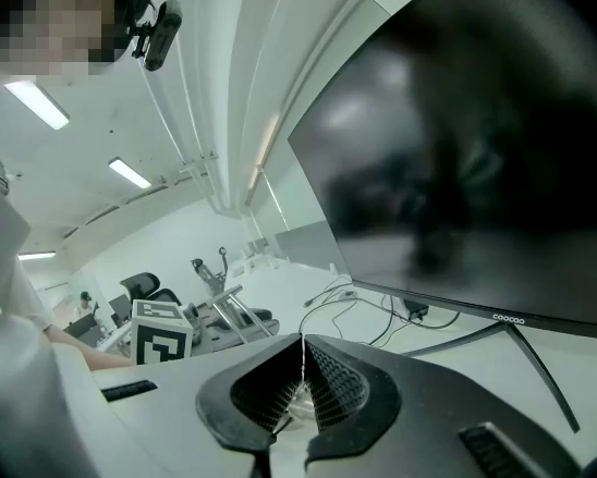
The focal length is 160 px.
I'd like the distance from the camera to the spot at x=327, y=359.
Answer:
About 7.3 cm from the camera.
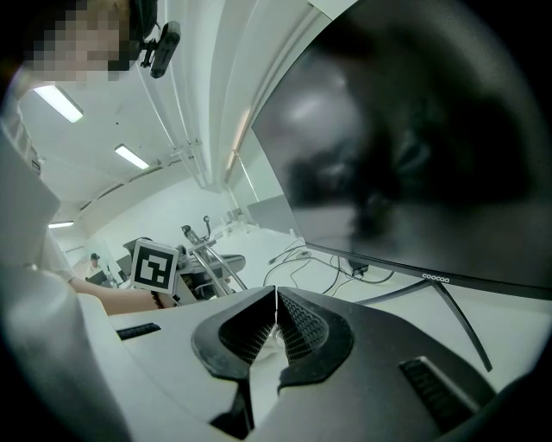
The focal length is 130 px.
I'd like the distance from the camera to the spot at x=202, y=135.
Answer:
About 150.7 cm from the camera.
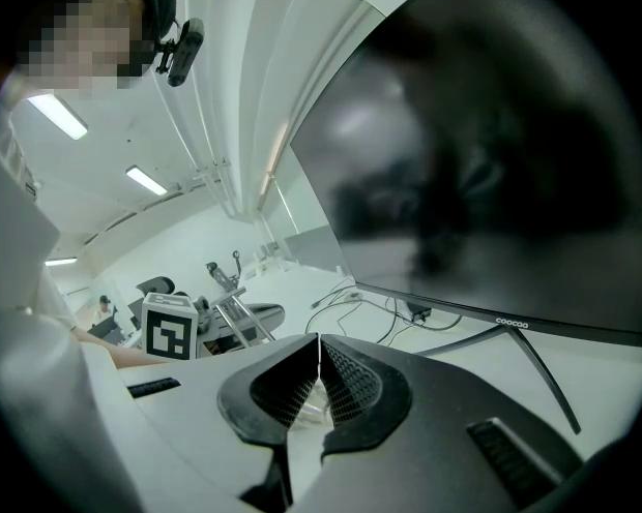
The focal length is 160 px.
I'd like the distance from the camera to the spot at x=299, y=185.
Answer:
About 128.0 cm from the camera.
